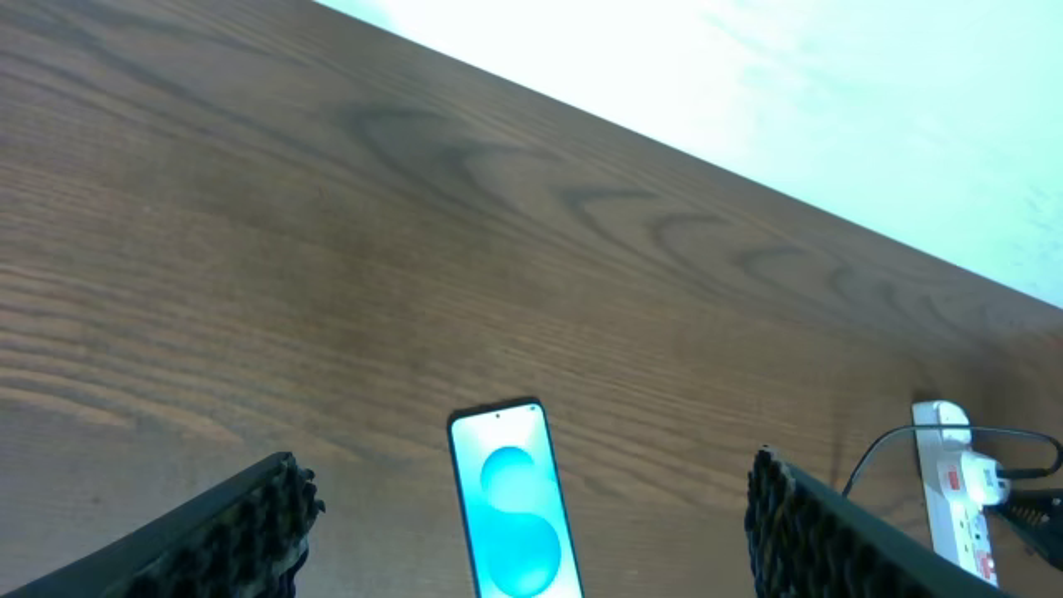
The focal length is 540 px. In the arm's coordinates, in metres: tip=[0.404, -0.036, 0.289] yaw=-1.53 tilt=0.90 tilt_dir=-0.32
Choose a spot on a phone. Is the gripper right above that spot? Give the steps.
Phone: at (522, 550)
Going straight down, the gripper lands at: (345, 499)
Error right in the image ~ 0.121 m
Error up in the image ~ -0.032 m
Image right, in the arm's axes = (cos(yaw), sin(yaw)) = (cos(-1.53), sin(-1.53)) = (0.041, -0.999)
Image up, in the arm's axes = (-sin(yaw), cos(yaw)) = (0.999, 0.041)
Move = error right * image right + error up * image up = 0.121 * (0.041, -0.999) + (-0.032) * (0.999, 0.041) = (-0.027, -0.122) m
Goal = tip + move = (0.404, -0.036) + (-0.027, -0.122) = (0.377, -0.158) m
Distance to move = sqrt((-0.027)**2 + (-0.122)**2) = 0.125 m
Lined up (within 0.02 m)? 0.125 >= 0.02, so no
